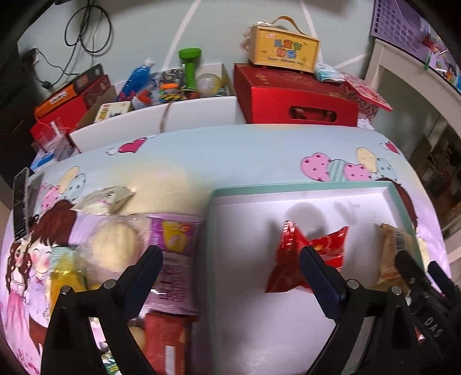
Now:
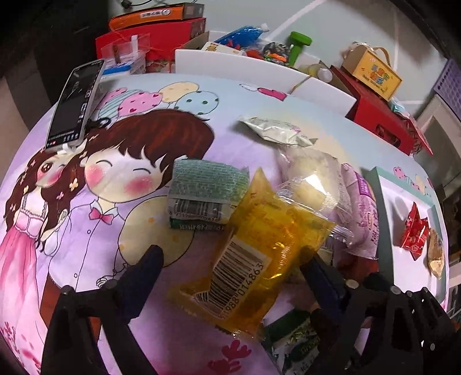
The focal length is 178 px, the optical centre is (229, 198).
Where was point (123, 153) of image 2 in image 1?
[41, 243]
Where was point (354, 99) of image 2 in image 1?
[235, 98]
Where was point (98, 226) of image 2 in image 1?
[39, 286]
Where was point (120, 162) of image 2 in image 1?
[41, 249]
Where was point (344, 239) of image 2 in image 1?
hidden
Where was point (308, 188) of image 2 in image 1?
[95, 257]
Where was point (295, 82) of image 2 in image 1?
[159, 117]
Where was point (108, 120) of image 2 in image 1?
[38, 216]
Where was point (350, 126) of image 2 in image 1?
[227, 135]
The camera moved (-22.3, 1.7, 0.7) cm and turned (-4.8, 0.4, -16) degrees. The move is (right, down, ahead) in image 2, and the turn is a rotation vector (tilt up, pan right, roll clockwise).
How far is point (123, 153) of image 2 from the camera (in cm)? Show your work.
In image 1: (41, 243)
Lens distortion: too large to triangulate
Depth by eye: about 15.8 cm
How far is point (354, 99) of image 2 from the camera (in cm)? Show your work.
In image 1: (235, 98)
Lens distortion: too large to triangulate
Depth by eye: about 28.4 cm
